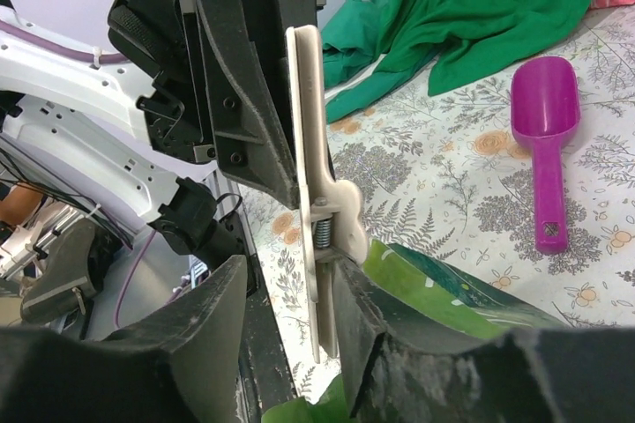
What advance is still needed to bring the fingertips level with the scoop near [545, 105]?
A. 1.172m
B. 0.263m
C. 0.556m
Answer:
B.
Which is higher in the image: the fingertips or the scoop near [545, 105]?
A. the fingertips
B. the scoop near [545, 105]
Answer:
B.
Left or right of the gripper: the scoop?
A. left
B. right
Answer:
B.
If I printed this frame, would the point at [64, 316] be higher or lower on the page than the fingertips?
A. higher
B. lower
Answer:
B.
